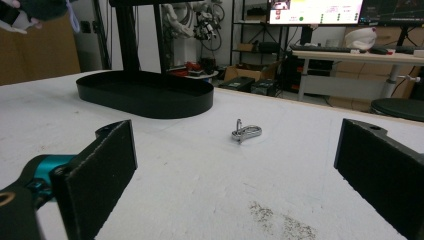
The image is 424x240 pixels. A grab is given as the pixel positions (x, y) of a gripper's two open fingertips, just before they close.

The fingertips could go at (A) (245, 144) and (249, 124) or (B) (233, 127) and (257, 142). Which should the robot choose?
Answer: B

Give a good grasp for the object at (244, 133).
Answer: [[213, 136], [277, 130]]

